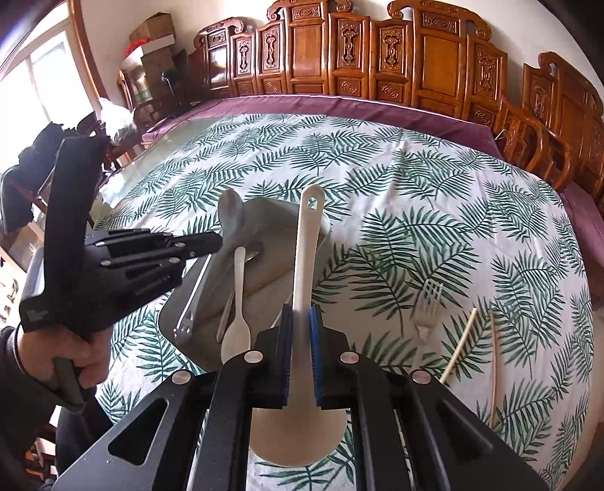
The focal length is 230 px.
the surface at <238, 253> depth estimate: 0.290 meters.
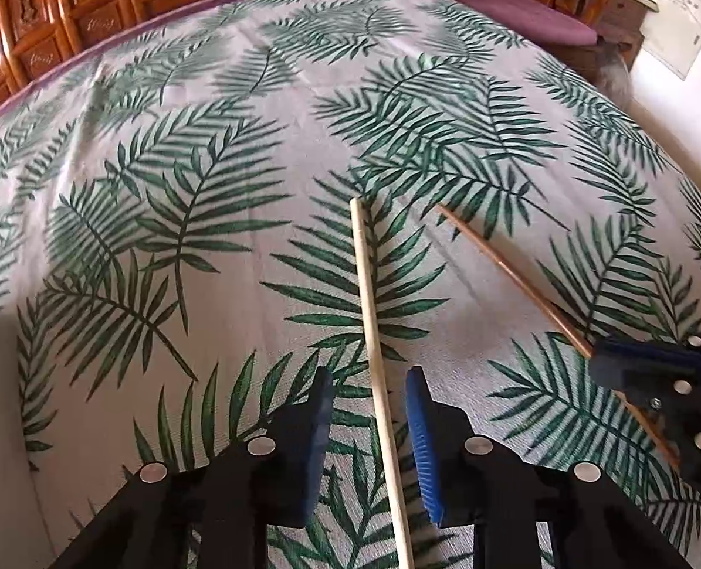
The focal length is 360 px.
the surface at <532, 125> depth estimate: 0.229 meters.
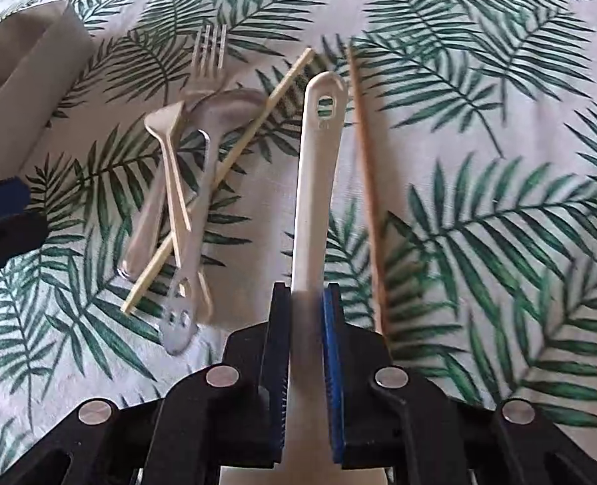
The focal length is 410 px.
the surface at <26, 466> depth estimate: 0.053 meters.
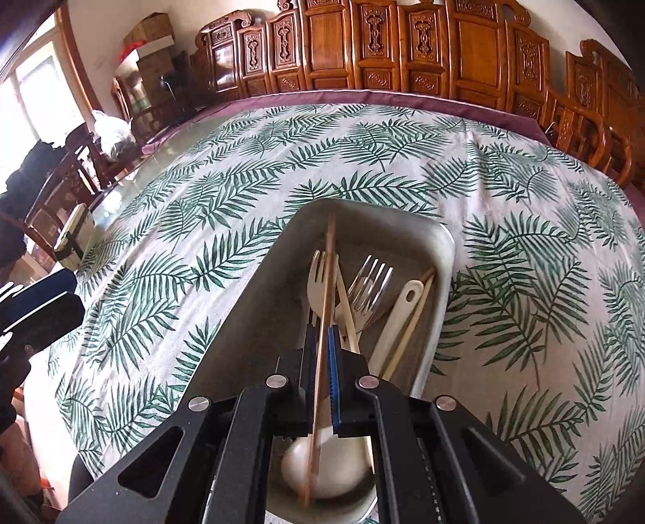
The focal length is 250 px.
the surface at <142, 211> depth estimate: 0.368 meters.
